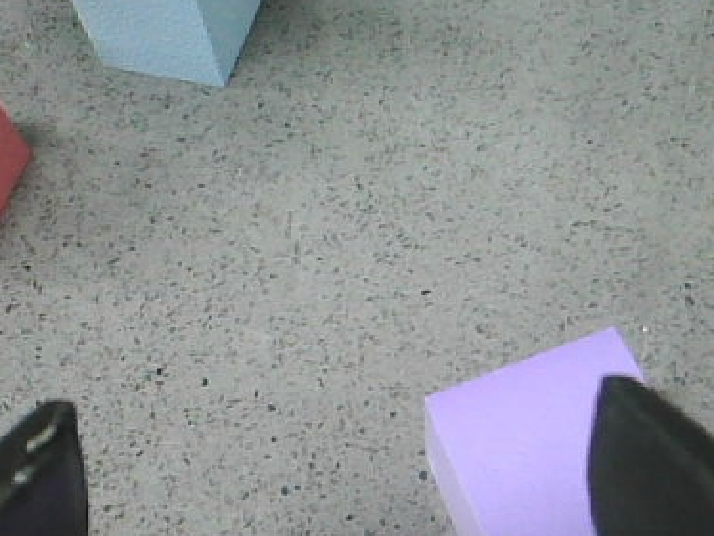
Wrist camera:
[request] Is the surface at (x=401, y=33) in excess of 30 cm from the lens?
[reply] Yes
[request] Is the surface at (x=242, y=87) in excess of 90 cm from the lens?
[reply] No
[request] Is the surface at (x=527, y=468) in excess of 11 cm from the lens?
[reply] Yes
